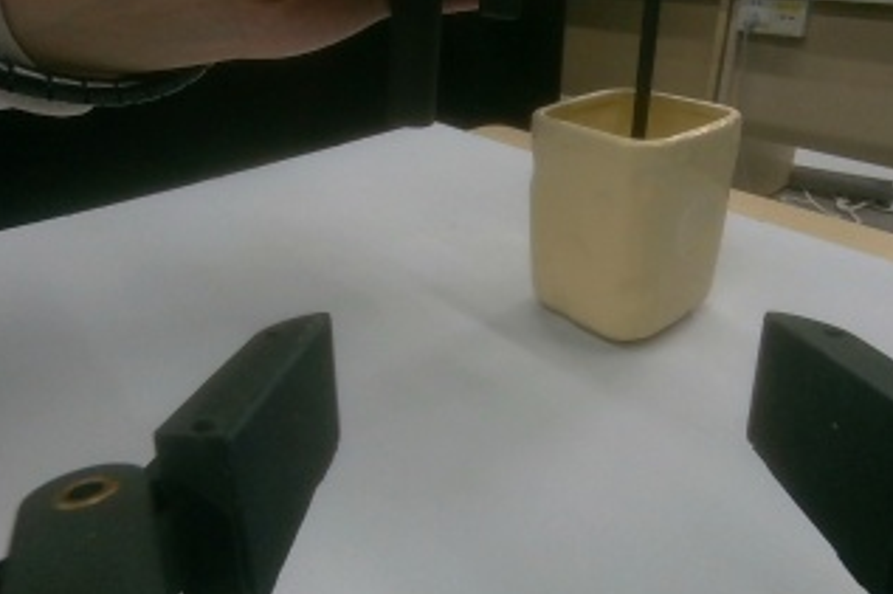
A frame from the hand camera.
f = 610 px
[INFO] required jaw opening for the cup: 98 millimetres
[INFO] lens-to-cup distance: 277 millimetres
